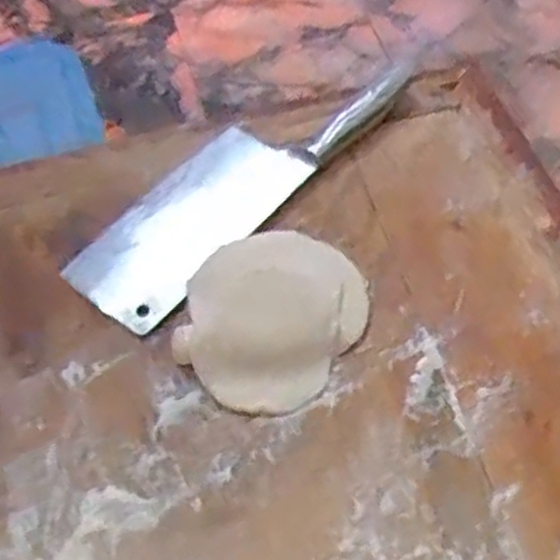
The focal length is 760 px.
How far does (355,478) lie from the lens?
445 mm

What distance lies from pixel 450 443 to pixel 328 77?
1.205 metres

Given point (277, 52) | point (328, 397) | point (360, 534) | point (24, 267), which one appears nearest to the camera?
point (360, 534)

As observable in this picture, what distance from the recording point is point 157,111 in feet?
4.618

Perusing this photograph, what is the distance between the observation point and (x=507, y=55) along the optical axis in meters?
1.506

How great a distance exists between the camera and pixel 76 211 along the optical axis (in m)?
0.567

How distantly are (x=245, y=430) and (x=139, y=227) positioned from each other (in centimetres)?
17.5

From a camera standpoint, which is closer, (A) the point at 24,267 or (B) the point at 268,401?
(B) the point at 268,401

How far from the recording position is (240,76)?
147.6cm

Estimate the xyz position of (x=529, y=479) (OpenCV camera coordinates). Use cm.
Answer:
(14.4, 11.5, 43.8)

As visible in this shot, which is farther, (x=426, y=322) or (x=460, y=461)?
(x=426, y=322)

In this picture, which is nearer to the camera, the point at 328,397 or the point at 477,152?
the point at 328,397

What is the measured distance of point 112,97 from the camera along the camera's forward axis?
1.345m

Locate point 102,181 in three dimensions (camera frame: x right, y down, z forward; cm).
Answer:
(-13.5, -7.5, 58.1)

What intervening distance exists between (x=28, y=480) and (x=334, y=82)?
1247 millimetres

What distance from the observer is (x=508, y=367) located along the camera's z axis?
0.474 metres

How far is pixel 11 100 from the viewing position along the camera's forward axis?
1.077 meters

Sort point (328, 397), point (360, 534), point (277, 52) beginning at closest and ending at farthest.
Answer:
point (360, 534)
point (328, 397)
point (277, 52)

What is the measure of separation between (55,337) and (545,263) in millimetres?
335

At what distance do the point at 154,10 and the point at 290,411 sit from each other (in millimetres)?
1344

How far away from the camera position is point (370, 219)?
54.4 centimetres

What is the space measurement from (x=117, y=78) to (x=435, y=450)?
3.609 feet

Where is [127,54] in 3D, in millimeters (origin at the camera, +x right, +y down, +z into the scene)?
(-302, -446, 1498)
